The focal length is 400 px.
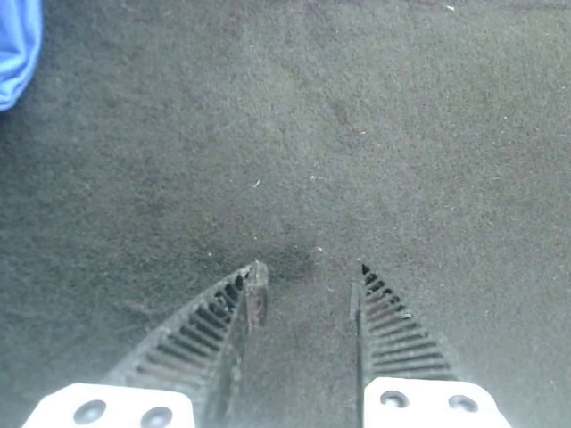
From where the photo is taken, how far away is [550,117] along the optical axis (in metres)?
0.19

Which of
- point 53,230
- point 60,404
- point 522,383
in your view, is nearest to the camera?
point 60,404

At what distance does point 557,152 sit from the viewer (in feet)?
0.60

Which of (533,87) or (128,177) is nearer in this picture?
(128,177)

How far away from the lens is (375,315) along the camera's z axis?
0.338ft

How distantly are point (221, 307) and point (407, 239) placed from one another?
0.279ft

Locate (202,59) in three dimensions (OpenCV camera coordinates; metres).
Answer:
(-0.029, -0.055, 0.150)

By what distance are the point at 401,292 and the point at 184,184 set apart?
9.1 centimetres

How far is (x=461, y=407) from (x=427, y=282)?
87 millimetres

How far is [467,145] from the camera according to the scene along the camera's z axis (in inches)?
6.81

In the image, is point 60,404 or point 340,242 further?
point 340,242

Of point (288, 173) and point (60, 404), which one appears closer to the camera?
point (60, 404)

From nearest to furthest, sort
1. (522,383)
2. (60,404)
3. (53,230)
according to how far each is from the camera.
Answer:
(60,404) < (53,230) < (522,383)

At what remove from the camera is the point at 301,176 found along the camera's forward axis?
0.15 metres

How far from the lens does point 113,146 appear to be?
0.451 feet

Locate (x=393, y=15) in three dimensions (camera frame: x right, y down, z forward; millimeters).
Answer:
(48, -82, 174)

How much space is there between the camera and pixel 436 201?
0.542ft

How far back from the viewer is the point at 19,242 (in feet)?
0.41

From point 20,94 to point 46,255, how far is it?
5.3 centimetres

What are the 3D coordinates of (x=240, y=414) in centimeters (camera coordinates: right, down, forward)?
(-1.3, 6.8, 13.5)

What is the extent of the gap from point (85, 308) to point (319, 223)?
8.4 centimetres

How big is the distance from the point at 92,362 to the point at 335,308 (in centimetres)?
8.2

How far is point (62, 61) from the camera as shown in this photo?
0.452 feet
